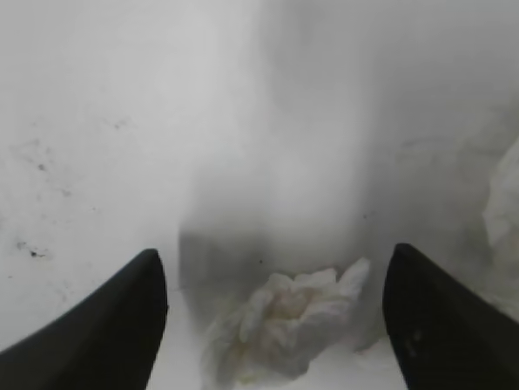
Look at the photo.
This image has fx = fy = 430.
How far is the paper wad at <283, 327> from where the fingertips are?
1.5 cm
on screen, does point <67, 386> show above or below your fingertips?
below
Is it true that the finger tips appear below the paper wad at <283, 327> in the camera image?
no
